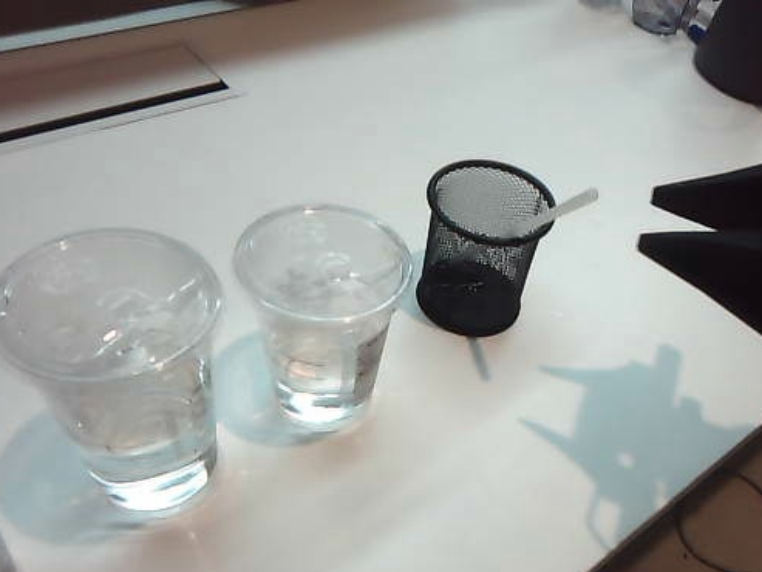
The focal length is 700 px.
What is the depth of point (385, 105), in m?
0.716
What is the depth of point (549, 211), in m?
0.490
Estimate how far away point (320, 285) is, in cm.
37.3
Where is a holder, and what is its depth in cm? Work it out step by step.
Location: (476, 257)
Edges: (442, 328), (507, 164)
Size in the image = sqrt((507 - 442)**2 + (328 - 164)**2) = 176 px
True size ~ 12.8 cm
Depth = focal length * true size / size in the image = 700 * 12.8 / 176 = 50.9 cm
